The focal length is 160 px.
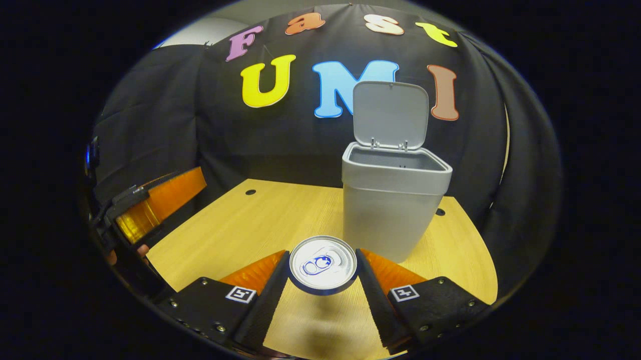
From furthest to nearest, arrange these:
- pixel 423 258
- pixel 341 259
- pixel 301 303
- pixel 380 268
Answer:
1. pixel 423 258
2. pixel 301 303
3. pixel 341 259
4. pixel 380 268

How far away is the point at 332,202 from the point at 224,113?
78.2 centimetres

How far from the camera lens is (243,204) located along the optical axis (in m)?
0.602

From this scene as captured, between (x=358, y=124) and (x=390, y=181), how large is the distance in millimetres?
223

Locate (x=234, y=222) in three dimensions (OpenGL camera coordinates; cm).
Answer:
(-30.8, -15.3, -48.7)

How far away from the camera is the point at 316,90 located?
54.9 centimetres

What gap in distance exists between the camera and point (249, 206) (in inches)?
23.41

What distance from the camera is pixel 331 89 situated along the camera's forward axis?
0.529 metres

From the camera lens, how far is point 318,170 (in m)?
0.735

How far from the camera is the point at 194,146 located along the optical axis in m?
0.712

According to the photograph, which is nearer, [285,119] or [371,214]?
[371,214]

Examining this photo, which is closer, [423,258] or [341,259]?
[341,259]

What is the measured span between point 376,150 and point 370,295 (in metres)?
0.395

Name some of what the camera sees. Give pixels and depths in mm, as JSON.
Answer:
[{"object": "open garbage bin", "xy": [390, 209], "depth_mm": 270}, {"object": "pop can", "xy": [323, 264], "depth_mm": 120}]

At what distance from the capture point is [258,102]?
0.615m

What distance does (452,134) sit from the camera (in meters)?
0.497

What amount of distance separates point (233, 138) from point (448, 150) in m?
1.088

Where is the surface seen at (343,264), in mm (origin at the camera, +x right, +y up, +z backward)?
(18, -78, -120)
